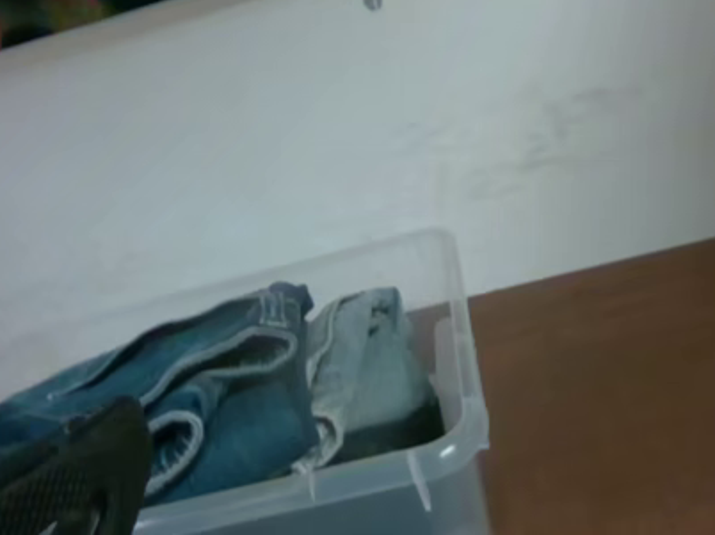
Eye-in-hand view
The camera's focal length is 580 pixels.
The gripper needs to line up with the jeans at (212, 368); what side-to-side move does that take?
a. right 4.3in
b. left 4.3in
b
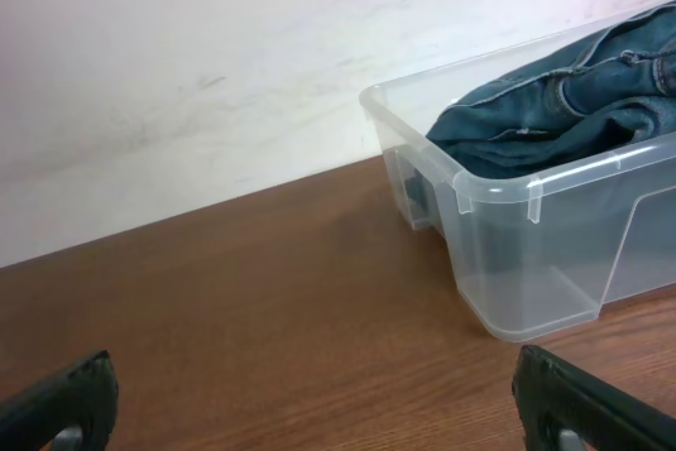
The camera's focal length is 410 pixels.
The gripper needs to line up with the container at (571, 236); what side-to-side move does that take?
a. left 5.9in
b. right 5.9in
b
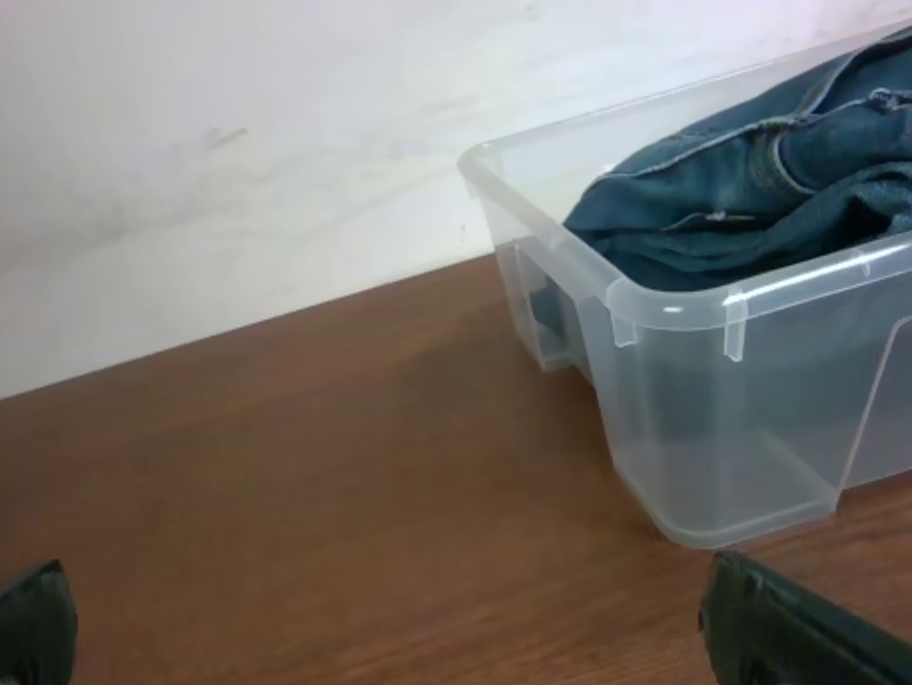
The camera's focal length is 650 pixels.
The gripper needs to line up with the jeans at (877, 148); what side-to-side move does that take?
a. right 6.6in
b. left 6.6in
a
